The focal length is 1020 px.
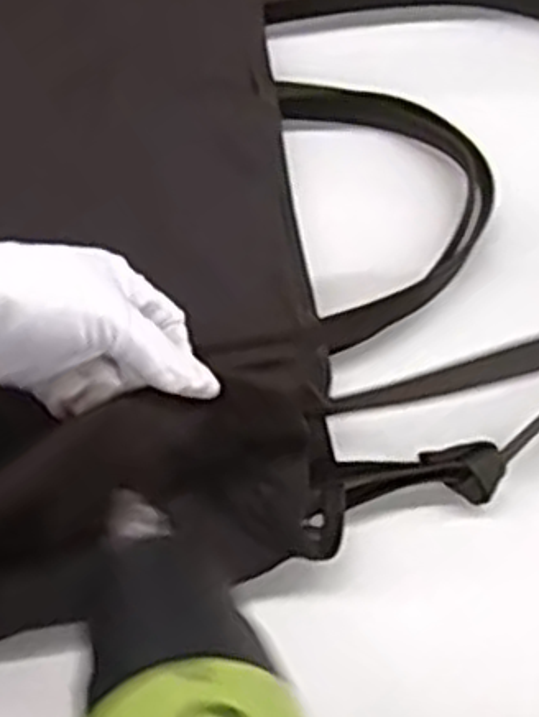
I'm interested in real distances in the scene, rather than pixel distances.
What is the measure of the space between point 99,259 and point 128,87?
0.162m

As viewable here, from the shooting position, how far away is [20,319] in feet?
1.331

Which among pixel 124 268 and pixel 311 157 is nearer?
pixel 124 268

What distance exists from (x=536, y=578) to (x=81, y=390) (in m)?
0.231

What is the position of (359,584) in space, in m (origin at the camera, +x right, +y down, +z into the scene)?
(0.040, 0.105, 0.497)

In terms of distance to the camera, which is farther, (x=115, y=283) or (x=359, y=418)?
(x=359, y=418)

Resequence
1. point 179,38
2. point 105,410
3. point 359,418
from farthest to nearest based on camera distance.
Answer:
1. point 179,38
2. point 359,418
3. point 105,410

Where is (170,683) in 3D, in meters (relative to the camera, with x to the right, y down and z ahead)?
(-0.029, 0.092, 0.297)

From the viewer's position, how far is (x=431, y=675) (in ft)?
1.592

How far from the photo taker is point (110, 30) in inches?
22.63

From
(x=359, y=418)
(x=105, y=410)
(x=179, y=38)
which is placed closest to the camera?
(x=105, y=410)

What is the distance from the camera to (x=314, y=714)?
1.552ft

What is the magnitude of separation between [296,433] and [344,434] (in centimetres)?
4.9

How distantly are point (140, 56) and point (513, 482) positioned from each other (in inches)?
12.09

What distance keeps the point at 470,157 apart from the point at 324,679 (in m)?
0.279

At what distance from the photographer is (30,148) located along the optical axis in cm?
54.6

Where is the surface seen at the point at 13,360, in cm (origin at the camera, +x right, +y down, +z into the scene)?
(-10.9, 0.1, 42.7)

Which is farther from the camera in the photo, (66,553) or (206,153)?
(206,153)

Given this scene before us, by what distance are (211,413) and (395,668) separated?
5.72 inches

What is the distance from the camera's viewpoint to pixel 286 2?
60.1cm

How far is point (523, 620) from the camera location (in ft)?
1.631

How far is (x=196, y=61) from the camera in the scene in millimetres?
571

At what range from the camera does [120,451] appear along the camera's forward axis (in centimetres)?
44.6
